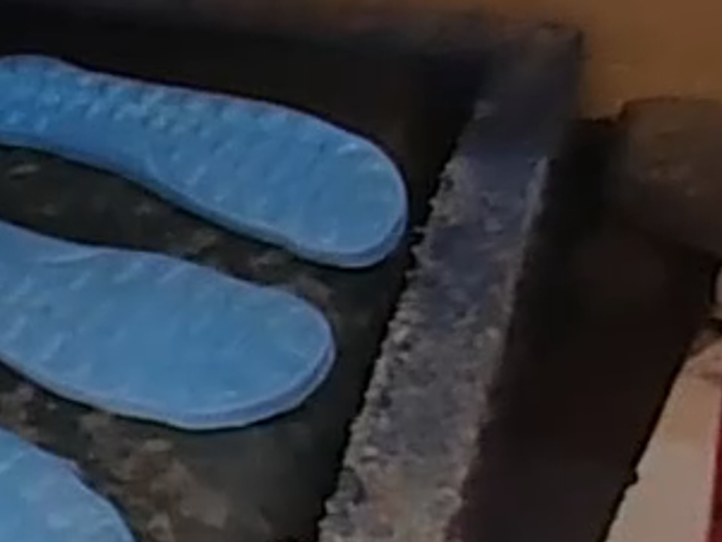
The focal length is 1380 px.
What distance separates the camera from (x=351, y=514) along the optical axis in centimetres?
49.1

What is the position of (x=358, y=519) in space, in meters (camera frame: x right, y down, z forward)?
(-0.002, 0.085, 0.489)

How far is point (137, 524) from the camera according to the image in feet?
1.622

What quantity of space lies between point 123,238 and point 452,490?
0.642ft

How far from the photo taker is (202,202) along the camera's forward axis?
611 millimetres

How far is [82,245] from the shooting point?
58.4 centimetres

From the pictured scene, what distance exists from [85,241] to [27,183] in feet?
0.225

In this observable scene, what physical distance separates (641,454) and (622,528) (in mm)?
41

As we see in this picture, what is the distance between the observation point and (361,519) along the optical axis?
0.488 metres

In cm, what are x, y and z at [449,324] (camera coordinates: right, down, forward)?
(3.4, 2.1, 55.4)

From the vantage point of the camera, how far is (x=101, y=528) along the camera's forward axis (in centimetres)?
48.3

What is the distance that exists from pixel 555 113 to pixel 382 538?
0.256m

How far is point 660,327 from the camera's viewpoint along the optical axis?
695mm

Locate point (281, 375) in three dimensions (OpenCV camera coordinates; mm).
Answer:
(-31, 40, 535)

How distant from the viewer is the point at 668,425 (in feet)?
2.169

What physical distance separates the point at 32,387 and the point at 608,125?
35.0 cm

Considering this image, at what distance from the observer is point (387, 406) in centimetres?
52.7
